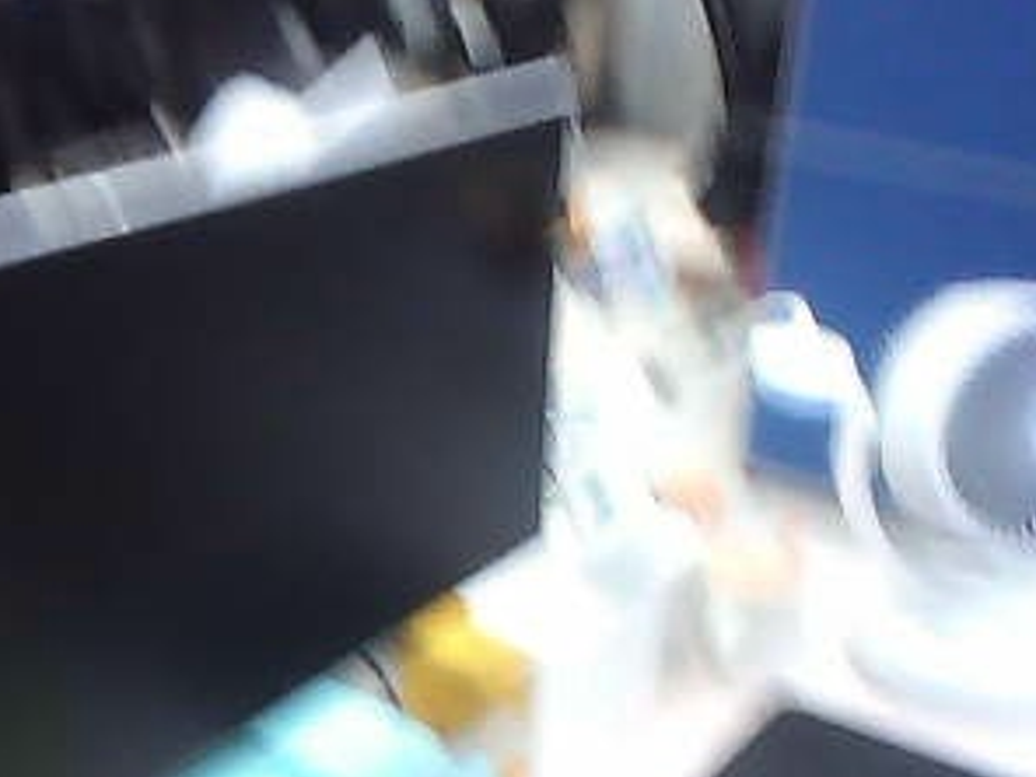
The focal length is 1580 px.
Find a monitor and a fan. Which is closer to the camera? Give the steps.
Monitor: at (155, 439), depth ≈ 76.0 cm
Fan: at (1009, 456), depth ≈ 118.9 cm
Compare the depths: 76.0 < 118.9
Closer: monitor
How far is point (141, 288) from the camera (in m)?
0.726
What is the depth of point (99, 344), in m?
0.713
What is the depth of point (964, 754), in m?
1.232
